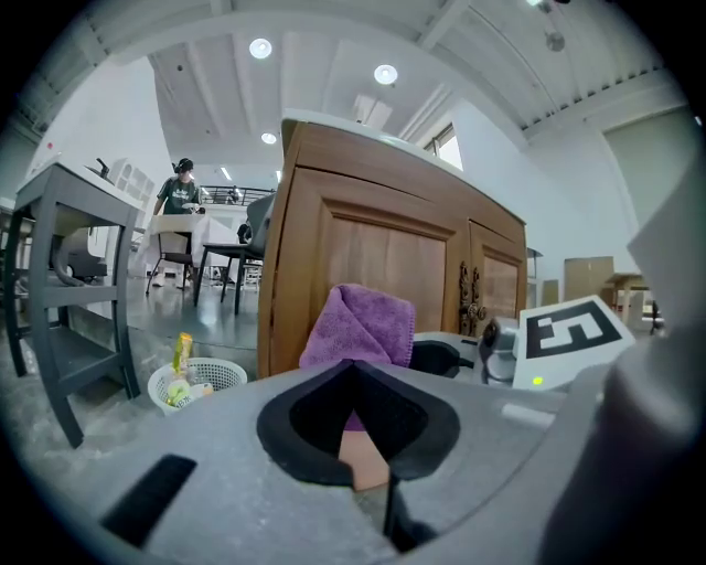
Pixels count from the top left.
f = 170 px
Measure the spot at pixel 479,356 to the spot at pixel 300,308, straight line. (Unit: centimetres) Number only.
16.5
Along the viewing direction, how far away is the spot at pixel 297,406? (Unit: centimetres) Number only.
6.0
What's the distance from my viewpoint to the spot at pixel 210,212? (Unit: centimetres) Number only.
434.7
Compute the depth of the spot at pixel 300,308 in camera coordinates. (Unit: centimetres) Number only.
16.3
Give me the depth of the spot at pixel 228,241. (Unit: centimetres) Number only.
126.2
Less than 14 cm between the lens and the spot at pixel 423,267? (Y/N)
N
